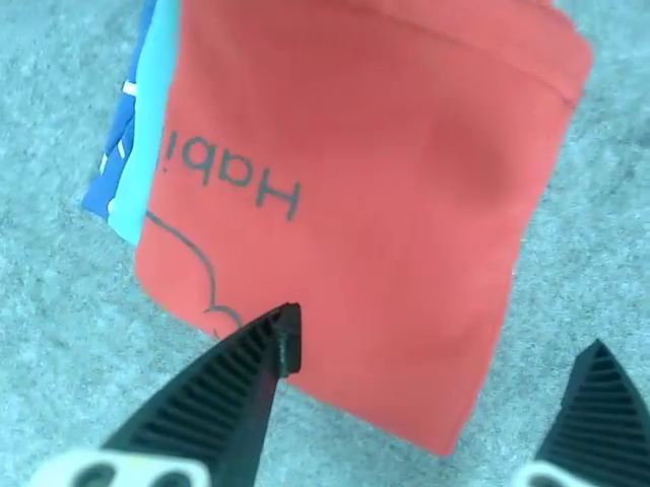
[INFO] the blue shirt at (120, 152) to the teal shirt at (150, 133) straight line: 1.1 inches
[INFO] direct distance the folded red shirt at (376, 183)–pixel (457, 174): 1.3 inches
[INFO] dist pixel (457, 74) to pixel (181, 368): 8.3 inches
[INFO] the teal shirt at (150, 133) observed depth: 8.3 inches
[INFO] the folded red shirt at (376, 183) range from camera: 7.3 inches
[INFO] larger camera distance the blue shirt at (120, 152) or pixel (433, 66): the blue shirt at (120, 152)
